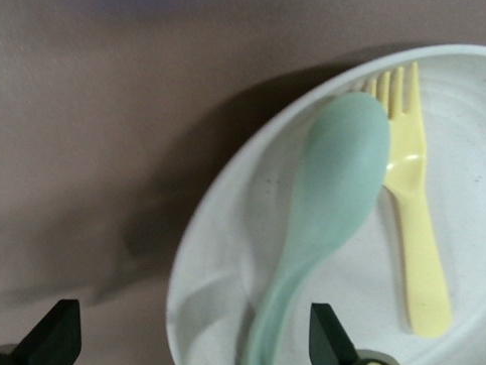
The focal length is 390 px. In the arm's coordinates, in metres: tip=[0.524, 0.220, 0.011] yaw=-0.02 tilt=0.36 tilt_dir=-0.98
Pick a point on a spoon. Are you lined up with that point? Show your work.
Spoon: pixel (343, 163)
Where the gripper would land: (193, 316)
Error right in the picture ≈ 0.057 m
Error up in the picture ≈ 0.070 m
Picture right, in the arm's axes = (cos(yaw), sin(yaw)) = (cos(-0.02), sin(-0.02)) = (1.000, -0.020)
Picture up, in the arm's axes = (-sin(yaw), cos(yaw)) = (0.020, 1.000)
Move = error right · picture right + error up · picture up = 0.057 · (1.000, -0.020) + 0.070 · (0.020, 1.000) = (0.058, 0.069) m
Goal = tip + move = (0.524, 0.220) + (0.058, 0.069) = (0.582, 0.289) m
Length of the move = √(0.058² + 0.069²) = 0.090 m
Lined up (within 0.02 m)? 0.090 ≥ 0.02, so no
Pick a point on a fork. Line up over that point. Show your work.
Fork: pixel (426, 288)
Where the gripper would land: (193, 316)
Error right in the picture ≈ 0.122 m
Error up in the picture ≈ -0.011 m (measured in the arm's xy plane; from this camera angle, the point appears above the landing spot)
Picture right, in the arm's axes = (cos(yaw), sin(yaw)) = (cos(-0.02), sin(-0.02)) = (1.000, -0.020)
Picture up, in the arm's axes = (-sin(yaw), cos(yaw)) = (0.020, 1.000)
Move = error right · picture right + error up · picture up = 0.122 · (1.000, -0.020) + (-0.011) · (0.020, 1.000) = (0.122, -0.013) m
Goal = tip + move = (0.524, 0.220) + (0.122, -0.013) = (0.646, 0.207) m
Length of the move = √(0.122² + (-0.013)²) = 0.123 m
Lined up to begin with (within 0.02 m)? 0.123 ≥ 0.02, so no
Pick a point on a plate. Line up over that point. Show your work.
Plate: pixel (480, 92)
Where the gripper would land: (193, 316)
Error right in the picture ≈ 0.126 m
Error up in the picture ≈ 0.091 m
Picture right, in the arm's axes = (cos(yaw), sin(yaw)) = (cos(-0.02), sin(-0.02)) = (1.000, -0.020)
Picture up, in the arm's axes = (-sin(yaw), cos(yaw)) = (0.020, 1.000)
Move = error right · picture right + error up · picture up = 0.126 · (1.000, -0.020) + 0.091 · (0.020, 1.000) = (0.128, 0.088) m
Goal = tip + move = (0.524, 0.220) + (0.128, 0.088) = (0.652, 0.308) m
Length of the move = √(0.128² + 0.088²) = 0.155 m
Lined up to begin with (within 0.02 m)? 0.155 ≥ 0.02, so no
